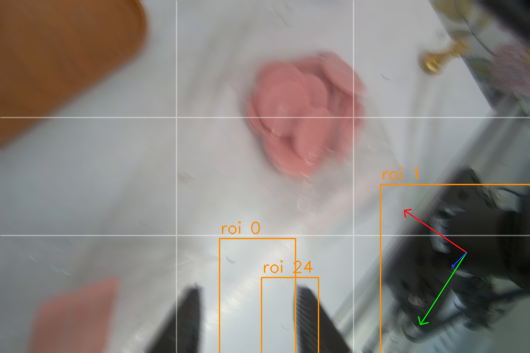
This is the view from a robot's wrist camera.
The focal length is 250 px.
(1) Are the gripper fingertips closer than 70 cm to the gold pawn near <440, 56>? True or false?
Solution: true
